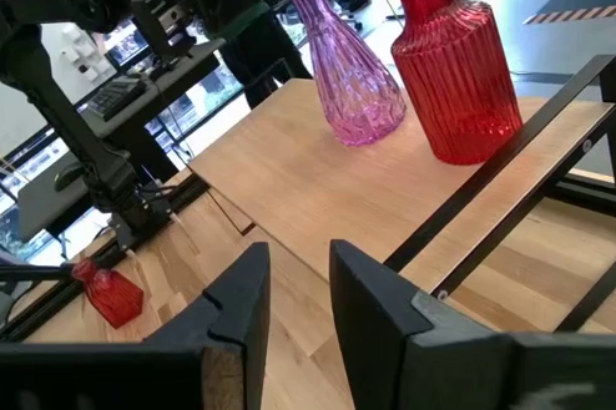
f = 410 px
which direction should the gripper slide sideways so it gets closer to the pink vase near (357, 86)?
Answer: right
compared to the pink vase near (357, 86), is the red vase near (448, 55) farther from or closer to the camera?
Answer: closer
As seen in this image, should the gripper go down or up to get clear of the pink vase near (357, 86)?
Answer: down
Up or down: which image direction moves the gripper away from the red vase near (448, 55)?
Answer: down
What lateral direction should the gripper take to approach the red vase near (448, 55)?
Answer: right
